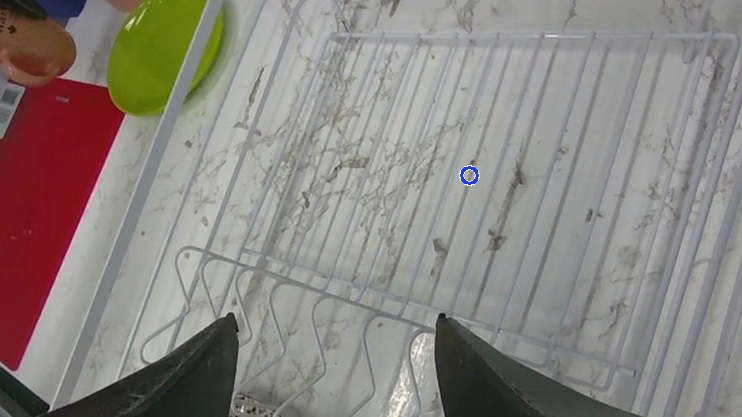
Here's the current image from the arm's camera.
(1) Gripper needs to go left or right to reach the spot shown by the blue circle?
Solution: right
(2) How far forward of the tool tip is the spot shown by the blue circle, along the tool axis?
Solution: 7.0 inches
